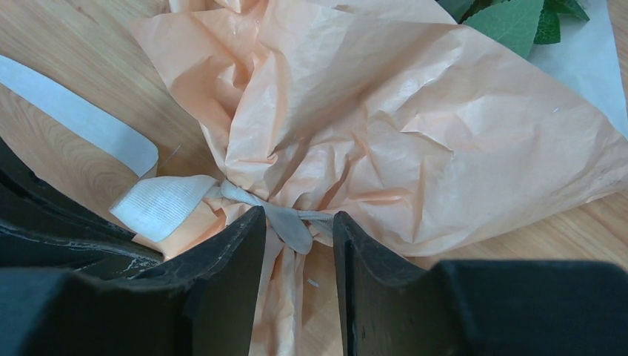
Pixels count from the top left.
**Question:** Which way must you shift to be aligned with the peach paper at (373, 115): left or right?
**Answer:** right

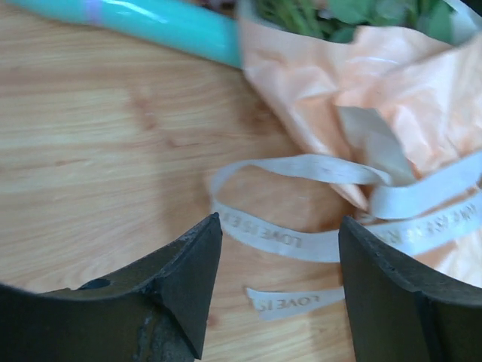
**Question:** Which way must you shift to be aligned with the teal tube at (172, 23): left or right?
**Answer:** left

